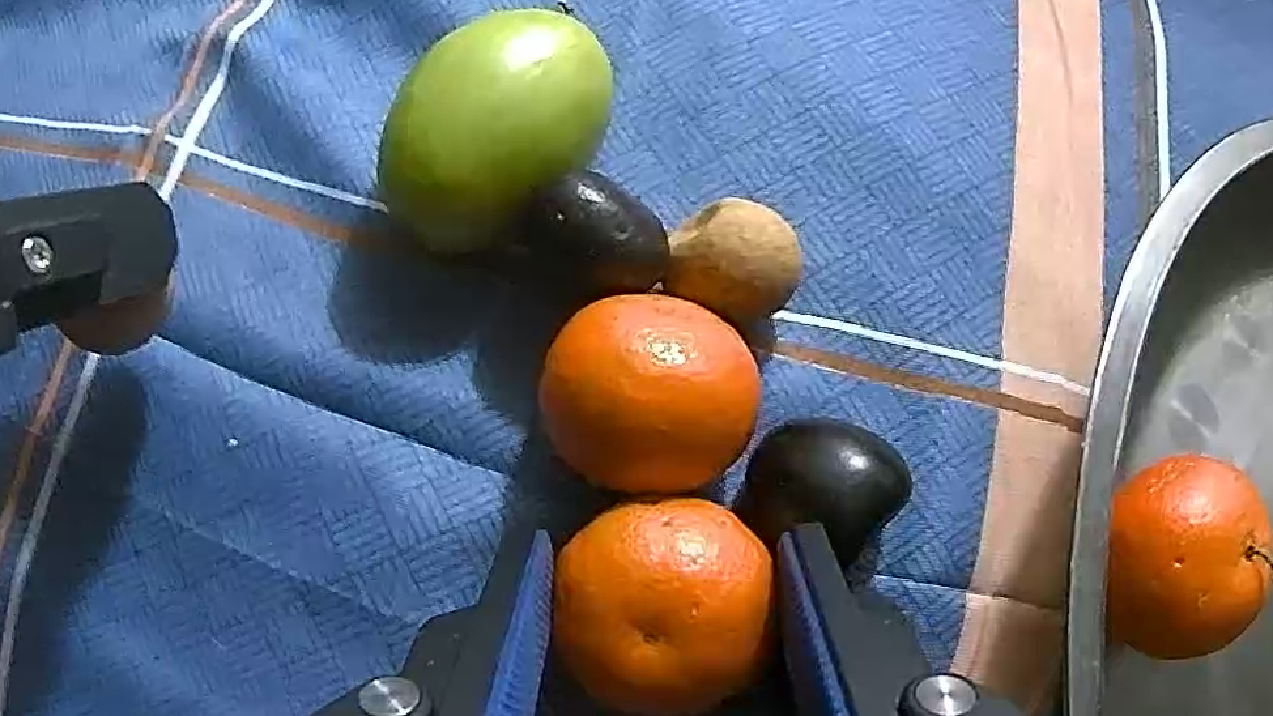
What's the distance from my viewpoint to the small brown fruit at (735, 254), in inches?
The depth is 5.6in.

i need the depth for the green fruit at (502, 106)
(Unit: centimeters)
Its depth is about 13.7cm.

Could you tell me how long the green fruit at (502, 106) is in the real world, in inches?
Best guess, 2.0in.

